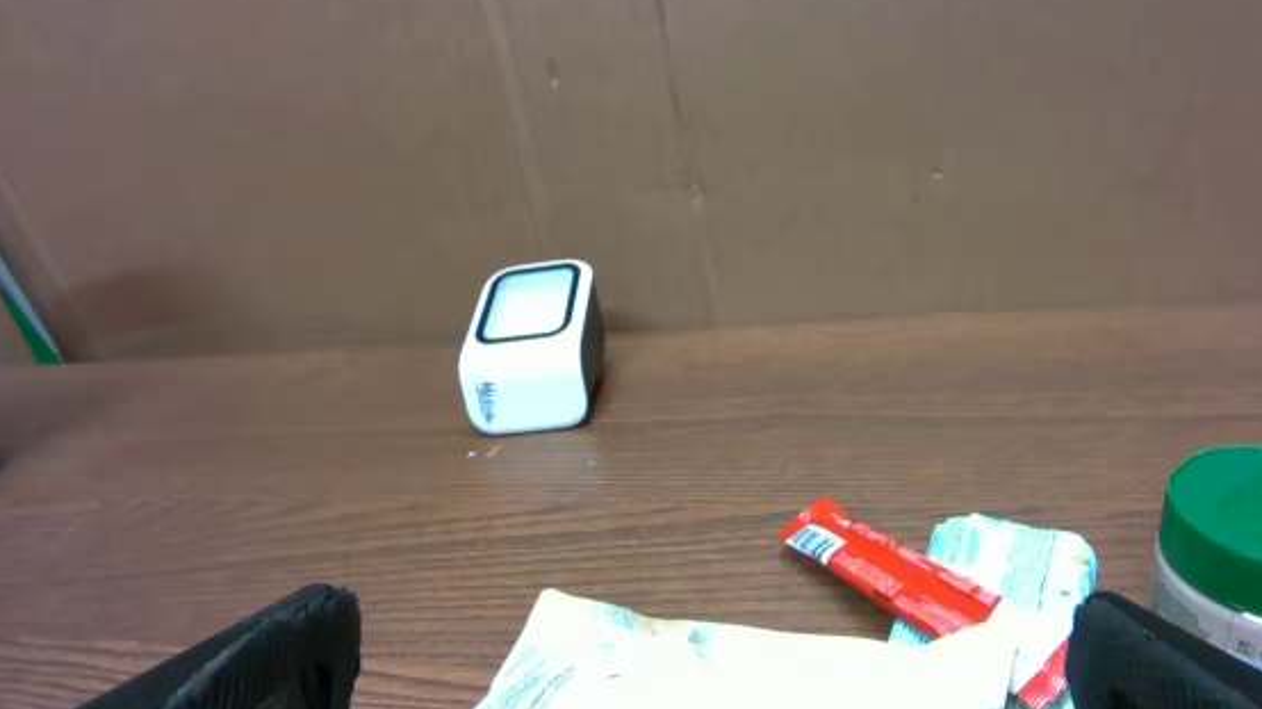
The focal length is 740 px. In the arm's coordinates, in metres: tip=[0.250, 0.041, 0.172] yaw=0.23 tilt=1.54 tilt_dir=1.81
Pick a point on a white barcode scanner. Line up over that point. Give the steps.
White barcode scanner: pixel (529, 365)
Spot straight below the gripper: below the picture
Gap right in the picture ~ -0.157 m
Gap up in the picture ~ 0.387 m
Picture right, in the arm's axes = (cos(yaw), sin(yaw)) = (cos(0.23), sin(0.23)) = (0.974, 0.228)
Picture up, in the arm's axes = (-sin(yaw), cos(yaw)) = (-0.228, 0.974)
Move = gap right * picture right + gap up * picture up = -0.157 * (0.974, 0.228) + 0.387 * (-0.228, 0.974) = (-0.241, 0.341) m
Target = tip + move = (0.250, 0.041) + (-0.241, 0.341) = (0.009, 0.382) m
Distance to move = sqrt((-0.241)**2 + 0.341**2) = 0.418 m
Lined up to begin with (within 0.02 m)? 0.418 >= 0.02, so no
